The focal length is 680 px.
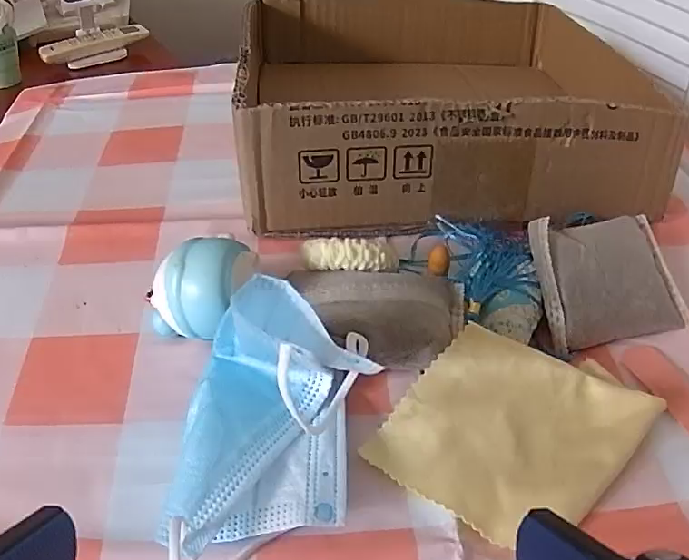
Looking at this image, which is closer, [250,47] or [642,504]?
[642,504]

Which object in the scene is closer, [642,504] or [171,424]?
[642,504]

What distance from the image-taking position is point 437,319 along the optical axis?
288mm

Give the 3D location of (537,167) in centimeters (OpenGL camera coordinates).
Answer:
(10.5, 6.3, -35.6)

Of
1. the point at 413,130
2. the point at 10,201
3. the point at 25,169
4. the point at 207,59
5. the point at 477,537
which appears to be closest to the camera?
the point at 477,537

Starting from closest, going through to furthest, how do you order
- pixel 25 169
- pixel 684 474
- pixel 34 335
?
pixel 684 474 < pixel 34 335 < pixel 25 169

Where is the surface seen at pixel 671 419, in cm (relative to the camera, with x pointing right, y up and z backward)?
(14.6, -5.8, -27.0)

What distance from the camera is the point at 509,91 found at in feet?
1.706

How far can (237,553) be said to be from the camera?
0.219 metres

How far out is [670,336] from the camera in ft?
1.036

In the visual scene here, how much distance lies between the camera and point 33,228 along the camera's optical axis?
14.62 inches

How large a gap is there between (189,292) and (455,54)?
15.18 inches

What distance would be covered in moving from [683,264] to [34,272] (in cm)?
36.7

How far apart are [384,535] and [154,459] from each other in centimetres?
9.5

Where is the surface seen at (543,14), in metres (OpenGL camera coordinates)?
(0.175, 0.234, -0.543)

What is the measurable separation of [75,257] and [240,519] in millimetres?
201

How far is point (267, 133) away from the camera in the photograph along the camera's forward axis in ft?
1.077

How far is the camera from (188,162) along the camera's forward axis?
0.441 m

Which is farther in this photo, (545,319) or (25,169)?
(25,169)

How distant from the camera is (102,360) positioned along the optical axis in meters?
0.294

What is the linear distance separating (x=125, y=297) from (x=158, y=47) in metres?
0.580

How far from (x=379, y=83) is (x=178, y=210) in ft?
0.705

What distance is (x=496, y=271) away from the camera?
312mm
